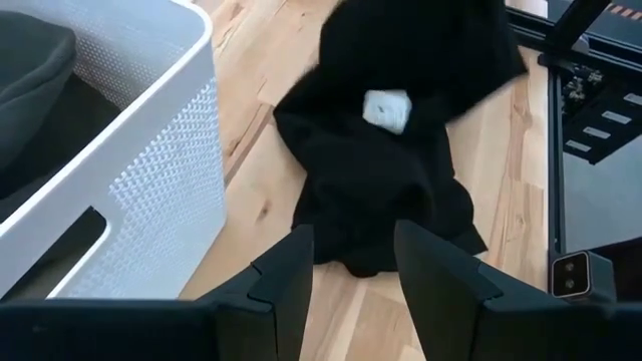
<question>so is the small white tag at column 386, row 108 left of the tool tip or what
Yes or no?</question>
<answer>No.</answer>
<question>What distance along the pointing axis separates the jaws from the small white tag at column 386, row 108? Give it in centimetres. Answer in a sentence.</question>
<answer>Only counting the approach direction, the small white tag at column 386, row 108 is forward of the fingertip plane by 28.3 cm.</answer>
